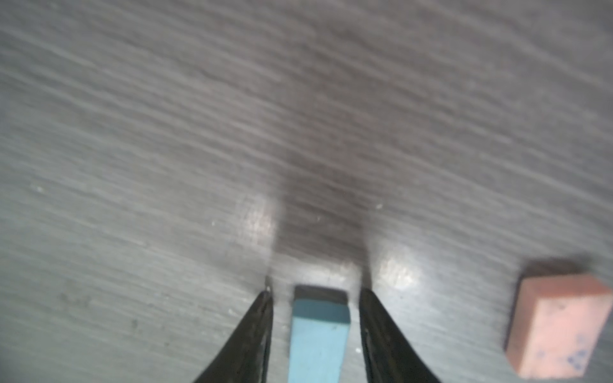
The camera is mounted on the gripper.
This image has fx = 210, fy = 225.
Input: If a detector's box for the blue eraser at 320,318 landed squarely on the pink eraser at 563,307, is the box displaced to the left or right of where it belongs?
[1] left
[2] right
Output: [2] right
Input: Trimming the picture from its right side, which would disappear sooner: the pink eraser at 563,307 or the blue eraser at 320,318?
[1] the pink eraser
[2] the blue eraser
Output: [1] the pink eraser
